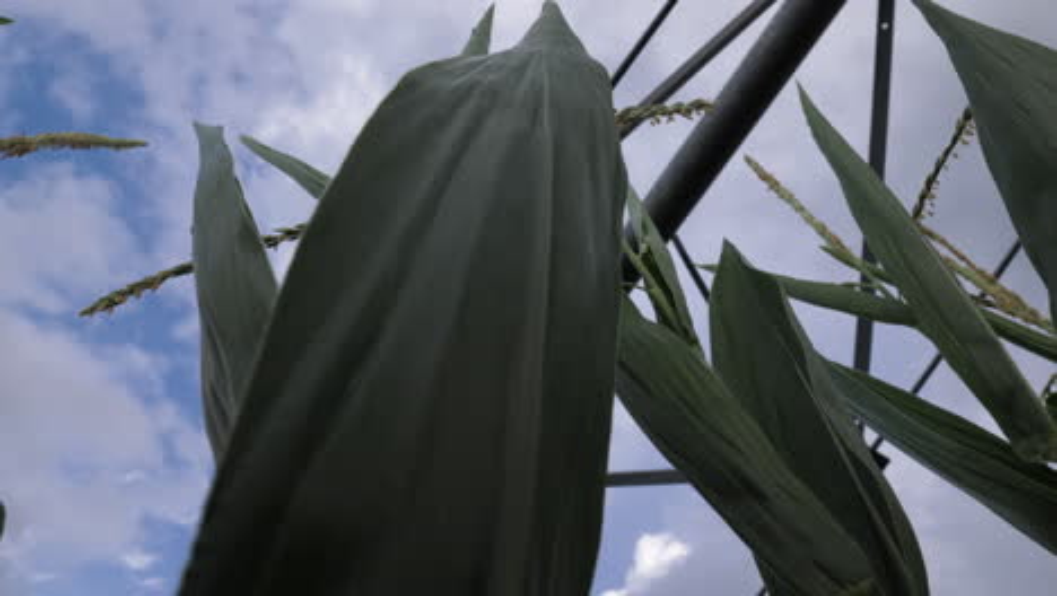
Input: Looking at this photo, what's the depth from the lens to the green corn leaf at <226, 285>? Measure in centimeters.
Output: It's 111.0 centimeters away.
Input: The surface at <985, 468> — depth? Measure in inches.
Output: Roughly 47.2 inches.
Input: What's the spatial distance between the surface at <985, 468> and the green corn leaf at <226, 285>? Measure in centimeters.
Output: Around 74.2 centimeters, point to point.
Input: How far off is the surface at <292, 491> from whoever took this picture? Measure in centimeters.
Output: Its depth is about 101.7 centimeters.
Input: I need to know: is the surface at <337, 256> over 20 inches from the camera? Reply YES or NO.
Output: YES.
